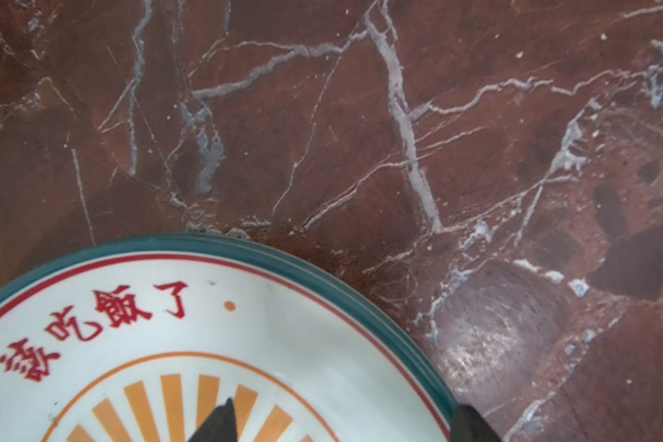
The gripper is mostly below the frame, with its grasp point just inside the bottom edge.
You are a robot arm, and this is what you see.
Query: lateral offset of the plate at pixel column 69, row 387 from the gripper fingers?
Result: My estimate is 9.1 cm to the left.
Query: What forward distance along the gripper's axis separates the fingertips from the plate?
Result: Still 2.6 cm.
